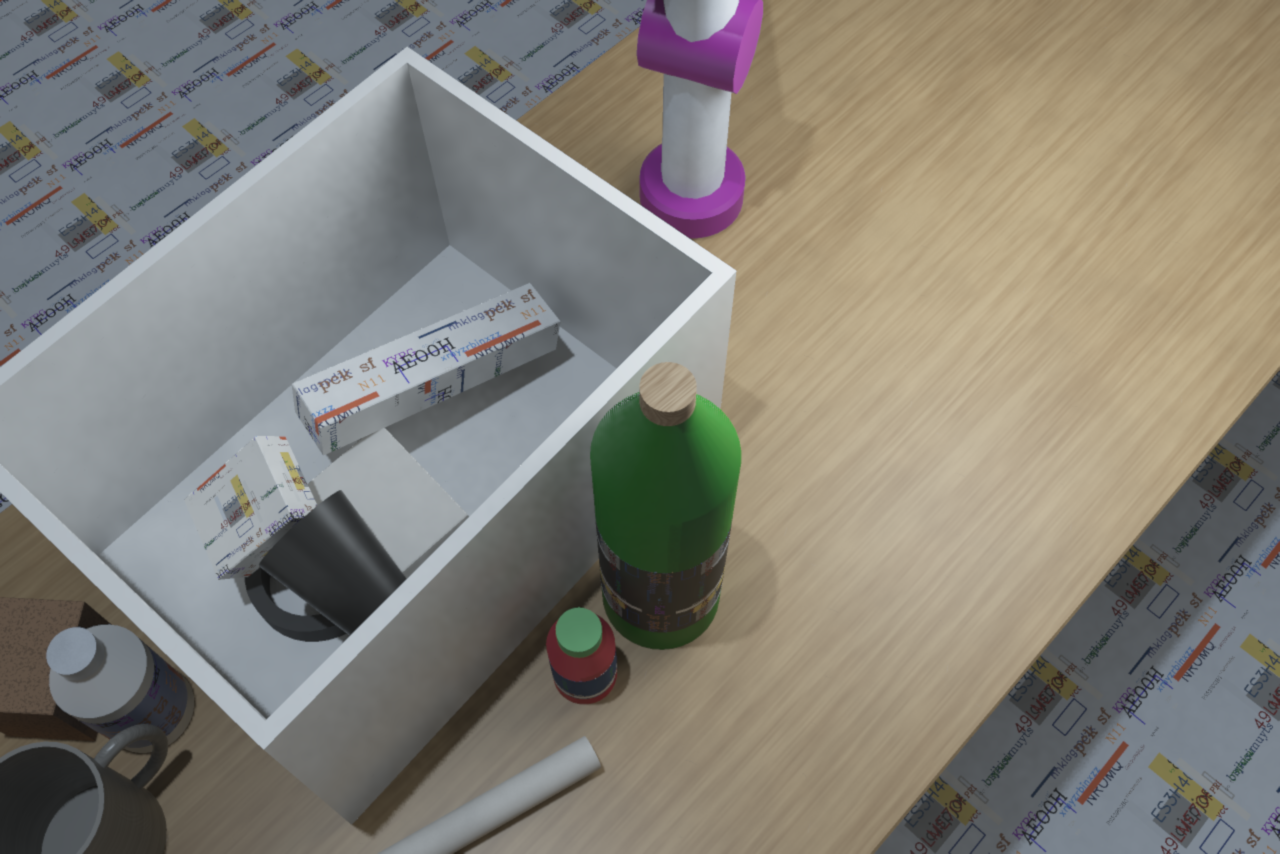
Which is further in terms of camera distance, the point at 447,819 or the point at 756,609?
the point at 756,609

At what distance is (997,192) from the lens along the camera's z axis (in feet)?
3.587

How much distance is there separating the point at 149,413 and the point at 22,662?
0.187m

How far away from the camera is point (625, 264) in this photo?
86.4 cm

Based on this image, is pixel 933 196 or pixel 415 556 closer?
pixel 415 556

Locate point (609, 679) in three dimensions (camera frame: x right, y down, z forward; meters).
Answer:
(-0.021, 0.176, 0.857)

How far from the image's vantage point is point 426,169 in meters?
0.970

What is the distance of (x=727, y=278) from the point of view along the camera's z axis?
2.578 feet

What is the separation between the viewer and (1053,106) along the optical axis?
114.0 centimetres

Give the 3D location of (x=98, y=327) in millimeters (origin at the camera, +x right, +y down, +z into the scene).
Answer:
(-346, -64, 787)

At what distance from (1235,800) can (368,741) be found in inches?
52.32

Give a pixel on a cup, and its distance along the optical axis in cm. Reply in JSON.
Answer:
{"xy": [335, 564], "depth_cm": 79.3}

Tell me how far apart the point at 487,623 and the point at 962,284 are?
50.8 centimetres

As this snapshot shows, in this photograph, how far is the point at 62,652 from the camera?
2.485ft

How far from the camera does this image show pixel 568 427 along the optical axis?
0.736 meters

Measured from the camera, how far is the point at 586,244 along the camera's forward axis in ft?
2.897

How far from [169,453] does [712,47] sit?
50.2 centimetres

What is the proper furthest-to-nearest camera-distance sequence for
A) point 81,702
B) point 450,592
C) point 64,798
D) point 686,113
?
1. point 686,113
2. point 64,798
3. point 81,702
4. point 450,592
